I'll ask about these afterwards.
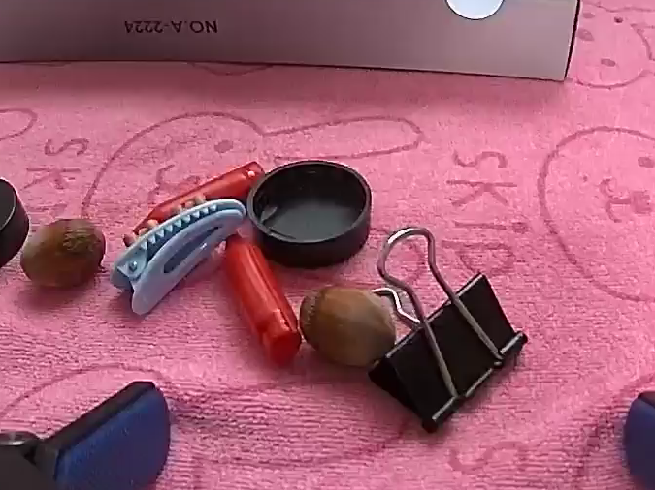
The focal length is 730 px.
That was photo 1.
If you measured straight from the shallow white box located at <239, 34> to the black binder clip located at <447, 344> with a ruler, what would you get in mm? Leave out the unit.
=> 153
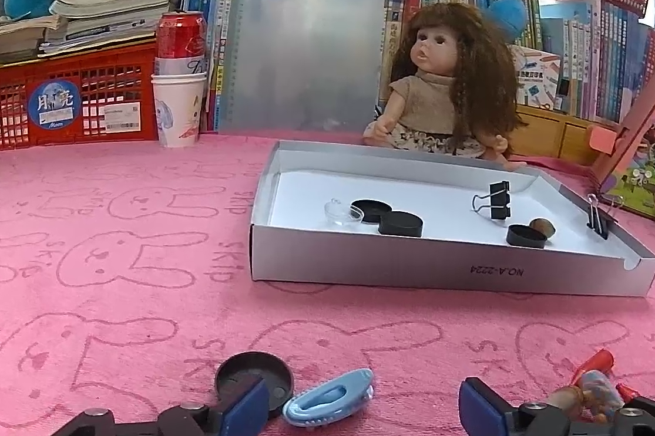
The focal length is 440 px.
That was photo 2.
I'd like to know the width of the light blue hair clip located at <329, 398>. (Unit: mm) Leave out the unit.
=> 17
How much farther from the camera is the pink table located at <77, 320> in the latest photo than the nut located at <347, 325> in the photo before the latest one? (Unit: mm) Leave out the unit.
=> 41
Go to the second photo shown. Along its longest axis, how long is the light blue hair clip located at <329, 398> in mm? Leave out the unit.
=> 37
